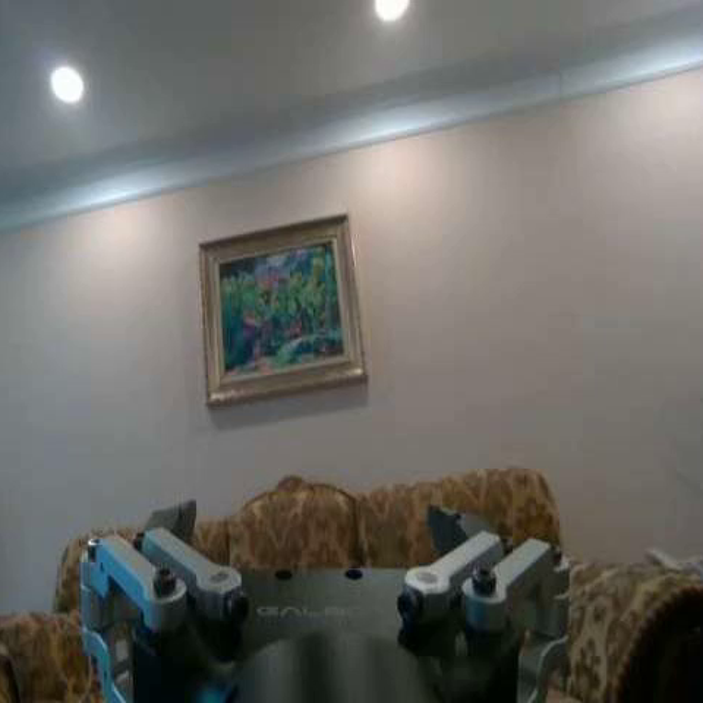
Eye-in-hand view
Query: I'd like to know the width of the framed painting near x=284, y=309.
1: 0.8 metres
2: 1.7 metres
3: 0.4 metres
4: 0.2 metres
Result: 1
Query: In this picture, how far from the camera is the framed painting near x=284, y=309?
1: 2.4 metres
2: 4.0 metres
Result: 1
